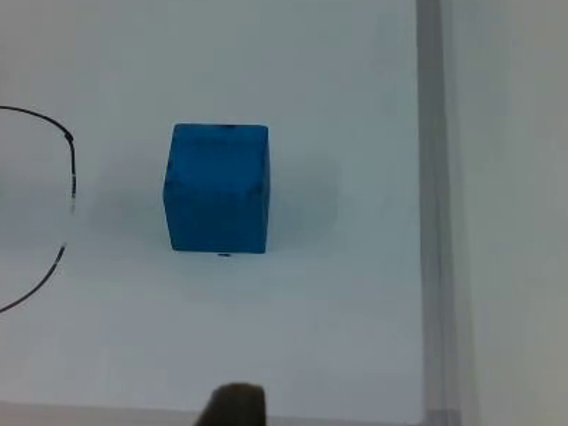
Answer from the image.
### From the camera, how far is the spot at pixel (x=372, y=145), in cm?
51.2 centimeters

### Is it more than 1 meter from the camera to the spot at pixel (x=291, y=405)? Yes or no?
No

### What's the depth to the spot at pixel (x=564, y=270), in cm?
45.7 centimeters

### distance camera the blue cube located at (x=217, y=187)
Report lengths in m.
0.427 meters

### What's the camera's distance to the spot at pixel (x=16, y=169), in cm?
51.3 centimeters

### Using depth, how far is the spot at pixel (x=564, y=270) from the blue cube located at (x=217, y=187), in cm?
18.7 centimeters

